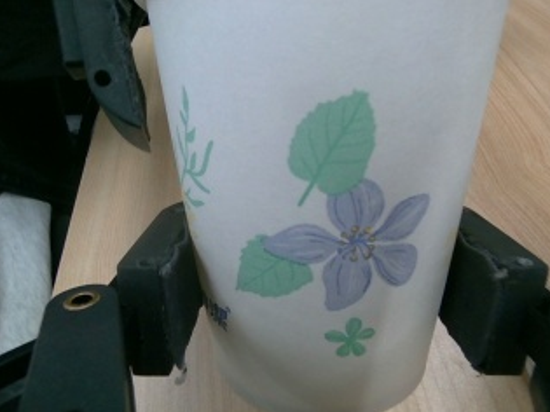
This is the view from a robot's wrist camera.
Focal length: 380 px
Input: What is the distance between the spot at x=350, y=353 and the spot at x=20, y=238, measured point to point?
A: 14 cm
B: 7 cm
C: 28 cm
Output: C
Input: Give the depth of the spot at x=262, y=313 relative to the camera.
A: 7 cm
B: 14 cm
C: 29 cm
Output: A
Input: Estimate how far from the lens the spot at x=79, y=295 is.
A: 7 cm
B: 12 cm
Output: A
Input: Along the viewing direction, how far away is the spot at x=177, y=208?
A: 9 cm
B: 5 cm
Output: A
Input: How far is the spot at x=96, y=320 from me, looking through this camera?
A: 2 cm
B: 4 cm
C: 6 cm
D: 11 cm
Output: C
Input: How far is the spot at x=350, y=353 from me, looking through this camera?
A: 7 cm
B: 4 cm
C: 14 cm
Output: A
Input: Does the camera see the spot at x=374, y=391 from a shorter distance than the spot at x=20, y=238?
A: No
B: Yes
Output: B
